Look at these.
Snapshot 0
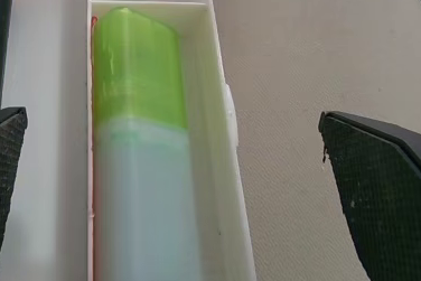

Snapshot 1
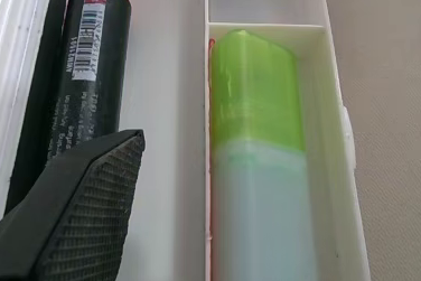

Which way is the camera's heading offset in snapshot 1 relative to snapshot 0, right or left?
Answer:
Left.
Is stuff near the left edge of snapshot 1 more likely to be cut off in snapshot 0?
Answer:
Yes.
